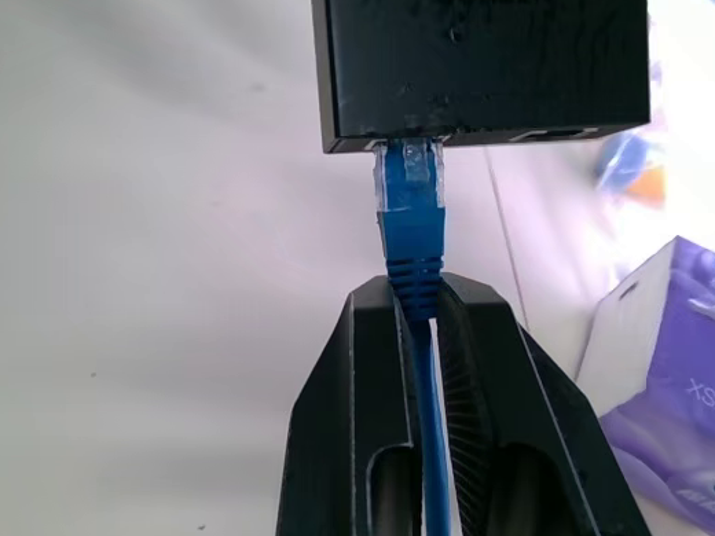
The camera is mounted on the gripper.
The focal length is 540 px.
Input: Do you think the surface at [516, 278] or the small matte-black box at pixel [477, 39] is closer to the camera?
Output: the small matte-black box at pixel [477, 39]
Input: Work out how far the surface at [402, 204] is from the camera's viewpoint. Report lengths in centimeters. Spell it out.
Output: nine centimetres
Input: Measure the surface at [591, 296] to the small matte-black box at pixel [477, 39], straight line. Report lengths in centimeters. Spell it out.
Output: twenty-three centimetres
